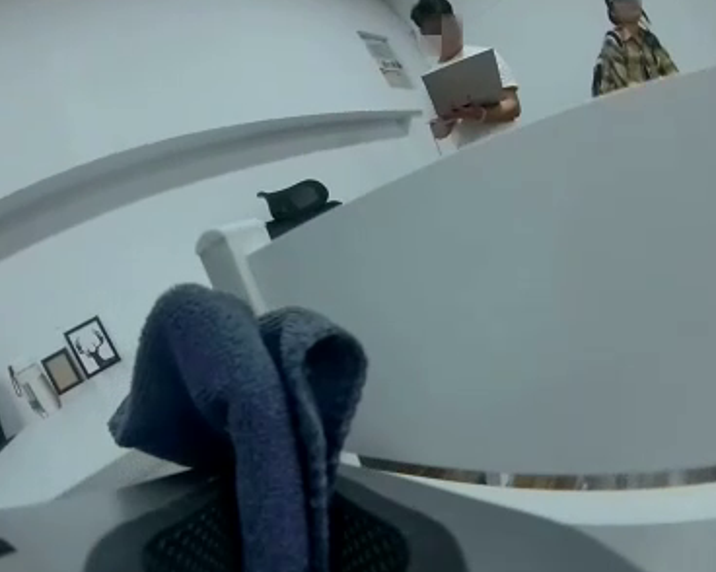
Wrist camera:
Prompt: The spot at pixel (139,197) is how far from the camera? Answer in cm. Digits only.
Response: 100.4

Prompt: The spot at pixel (141,164) is how far from the camera? Answer in cm. Digits only.
Response: 100.7

Prompt: The spot at pixel (119,253) is how far from the camera? Answer in cm. Digits only.
Response: 92.9

Prompt: The spot at pixel (94,318) is how far from the camera? Answer in cm. Digits only.
Response: 83.0

